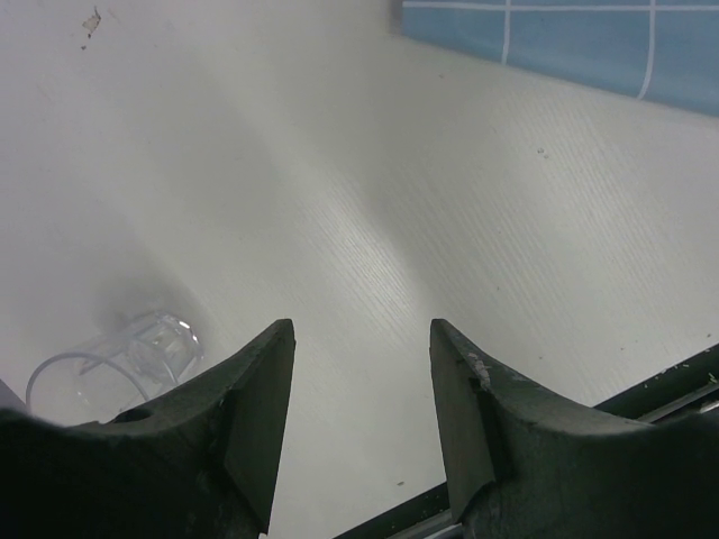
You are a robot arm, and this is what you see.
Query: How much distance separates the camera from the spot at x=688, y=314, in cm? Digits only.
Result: 31.2
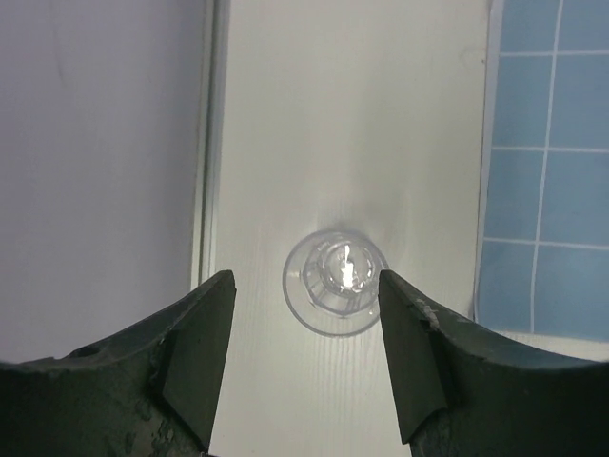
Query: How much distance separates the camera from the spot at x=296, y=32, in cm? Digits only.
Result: 36.7
